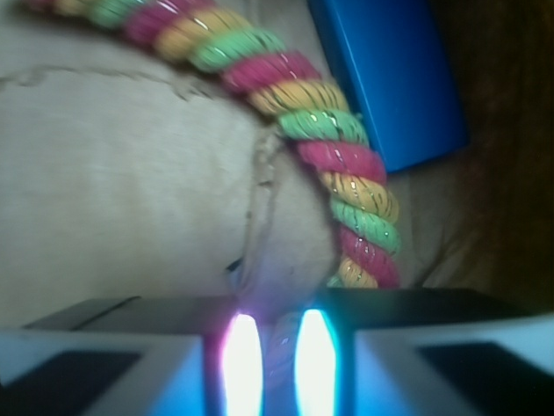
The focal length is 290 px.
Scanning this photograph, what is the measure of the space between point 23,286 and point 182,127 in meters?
0.067

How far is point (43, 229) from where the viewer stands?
0.078 meters

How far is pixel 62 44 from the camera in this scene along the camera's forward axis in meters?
0.079

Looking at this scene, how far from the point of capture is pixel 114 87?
8.3cm

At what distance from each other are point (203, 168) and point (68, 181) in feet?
0.131

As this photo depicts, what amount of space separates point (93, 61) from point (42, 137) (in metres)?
0.027

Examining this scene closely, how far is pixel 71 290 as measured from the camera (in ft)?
0.259

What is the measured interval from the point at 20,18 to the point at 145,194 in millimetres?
68

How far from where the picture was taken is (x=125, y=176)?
84 millimetres

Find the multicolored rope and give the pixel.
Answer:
[339,156]

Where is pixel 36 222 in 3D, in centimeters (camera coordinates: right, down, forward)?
(-7.0, 0.4, 7.7)

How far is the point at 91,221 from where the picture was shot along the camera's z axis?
3.19 inches

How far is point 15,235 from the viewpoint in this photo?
7.6 cm

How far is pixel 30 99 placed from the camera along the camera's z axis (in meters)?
0.077

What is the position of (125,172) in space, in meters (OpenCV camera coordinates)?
(-0.045, -0.011, 0.084)
